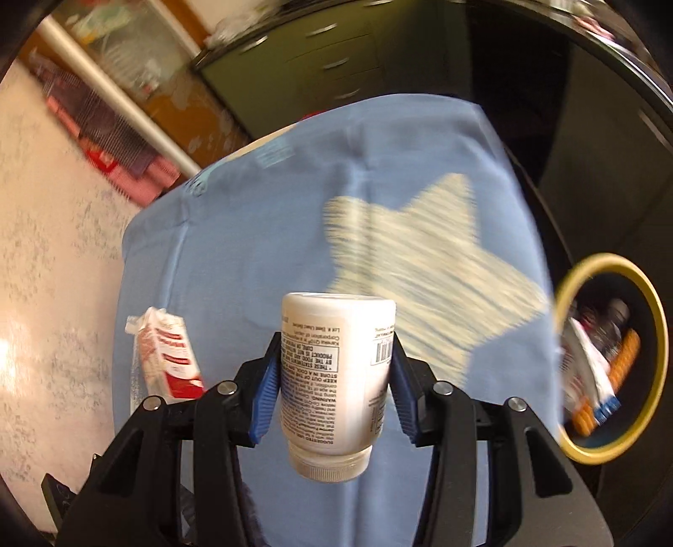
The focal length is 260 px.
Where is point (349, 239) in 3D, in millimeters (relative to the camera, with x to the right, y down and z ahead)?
(14, -33, 235)

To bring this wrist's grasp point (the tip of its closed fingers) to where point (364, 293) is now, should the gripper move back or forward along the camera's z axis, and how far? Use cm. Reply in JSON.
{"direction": "forward", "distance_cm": 8.3}

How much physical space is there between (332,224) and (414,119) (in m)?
0.155

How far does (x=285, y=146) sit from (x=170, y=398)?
0.999 ft

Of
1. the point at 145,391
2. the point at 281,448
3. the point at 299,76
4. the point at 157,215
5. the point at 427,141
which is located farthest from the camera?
the point at 299,76

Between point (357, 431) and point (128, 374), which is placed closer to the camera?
point (357, 431)

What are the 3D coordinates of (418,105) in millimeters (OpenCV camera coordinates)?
(99, -198, 243)

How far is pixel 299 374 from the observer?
9.2cm

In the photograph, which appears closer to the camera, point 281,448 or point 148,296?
point 281,448

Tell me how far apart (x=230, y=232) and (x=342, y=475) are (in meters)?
0.282

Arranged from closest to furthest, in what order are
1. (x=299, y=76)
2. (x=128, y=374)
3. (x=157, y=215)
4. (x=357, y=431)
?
(x=357, y=431), (x=128, y=374), (x=157, y=215), (x=299, y=76)

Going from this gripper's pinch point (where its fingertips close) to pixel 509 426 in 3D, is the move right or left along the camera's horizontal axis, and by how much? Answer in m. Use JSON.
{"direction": "right", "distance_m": 0.053}

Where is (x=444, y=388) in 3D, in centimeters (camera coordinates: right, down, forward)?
(3.7, 3.8, 7.6)

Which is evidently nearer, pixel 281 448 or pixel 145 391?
pixel 281 448

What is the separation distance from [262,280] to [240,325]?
0.051 m

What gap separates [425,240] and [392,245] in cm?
2.9

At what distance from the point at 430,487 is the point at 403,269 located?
17.6 cm

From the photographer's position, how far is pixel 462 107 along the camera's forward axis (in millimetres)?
222

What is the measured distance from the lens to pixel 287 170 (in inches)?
11.22

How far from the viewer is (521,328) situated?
15.7 centimetres

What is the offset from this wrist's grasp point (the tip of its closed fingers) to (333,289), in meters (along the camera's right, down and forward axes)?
(-0.001, -0.024, 0.094)

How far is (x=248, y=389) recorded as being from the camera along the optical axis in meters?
0.079

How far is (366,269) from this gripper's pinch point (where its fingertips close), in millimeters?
103

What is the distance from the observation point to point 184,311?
0.280 metres

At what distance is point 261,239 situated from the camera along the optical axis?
273 millimetres

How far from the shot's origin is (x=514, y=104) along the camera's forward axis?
65.1 centimetres

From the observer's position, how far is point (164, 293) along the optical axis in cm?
30.8
